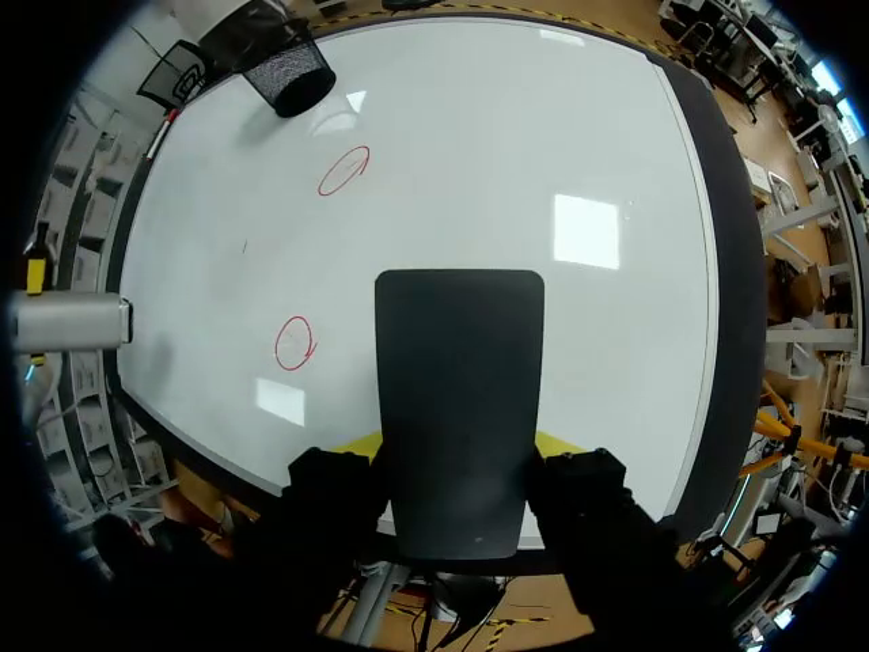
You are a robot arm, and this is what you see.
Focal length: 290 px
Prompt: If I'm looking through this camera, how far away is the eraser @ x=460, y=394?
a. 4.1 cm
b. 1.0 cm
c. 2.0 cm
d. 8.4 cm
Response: d.

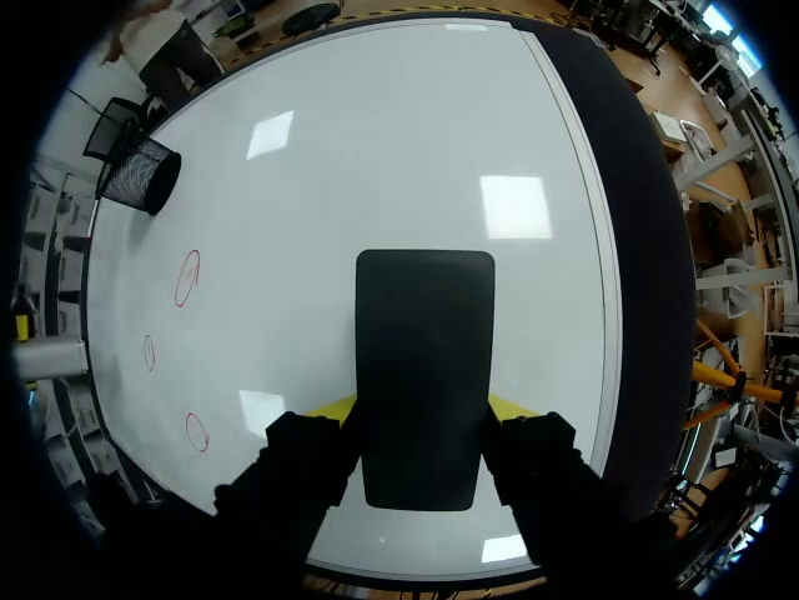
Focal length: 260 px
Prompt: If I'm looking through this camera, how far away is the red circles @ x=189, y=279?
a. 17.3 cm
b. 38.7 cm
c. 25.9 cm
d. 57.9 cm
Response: a.

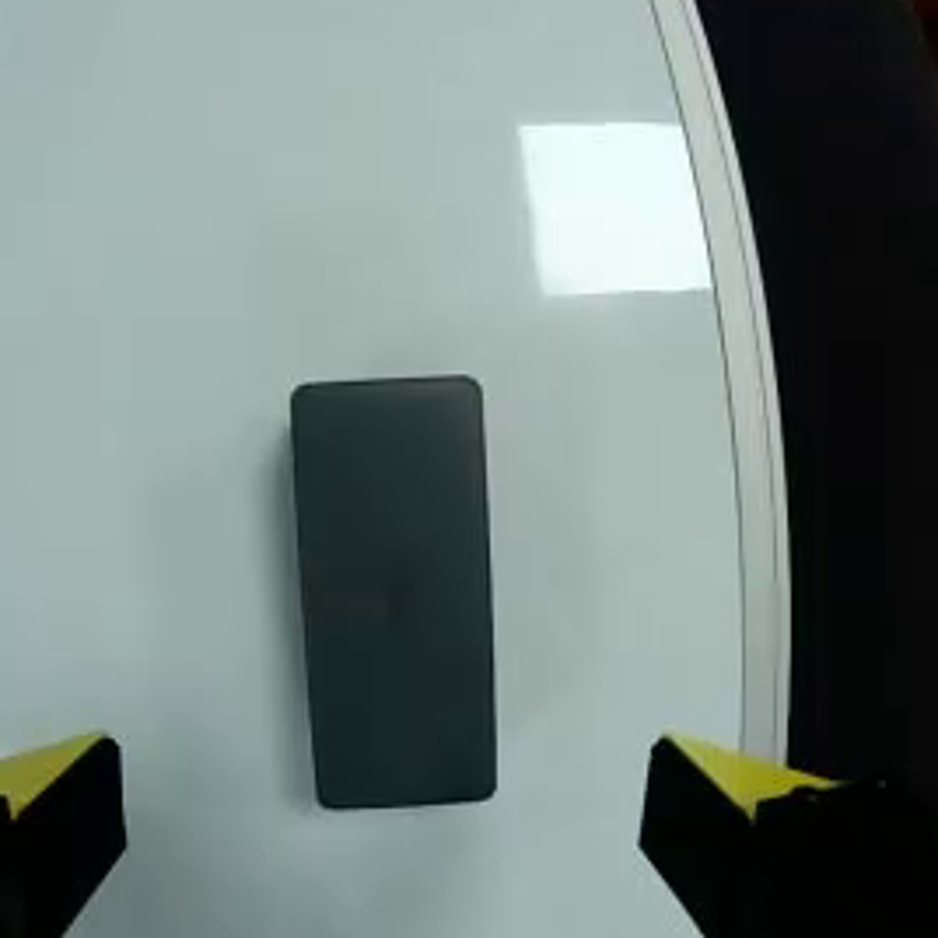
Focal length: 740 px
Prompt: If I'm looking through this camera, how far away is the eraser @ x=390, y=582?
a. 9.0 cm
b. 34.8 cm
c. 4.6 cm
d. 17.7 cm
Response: d.

